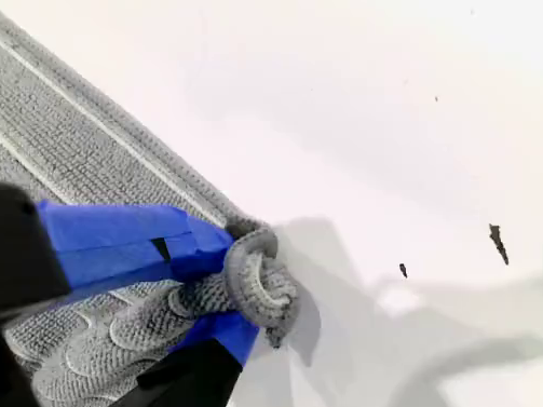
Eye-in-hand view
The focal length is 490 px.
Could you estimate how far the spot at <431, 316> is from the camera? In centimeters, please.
12.0 cm
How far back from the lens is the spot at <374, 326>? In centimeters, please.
12.6 cm
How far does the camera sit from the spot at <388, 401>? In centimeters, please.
13.0 cm
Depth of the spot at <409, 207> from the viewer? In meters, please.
0.115 m
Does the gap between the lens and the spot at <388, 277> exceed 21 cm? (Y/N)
N
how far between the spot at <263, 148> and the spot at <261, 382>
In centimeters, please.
7.1 cm
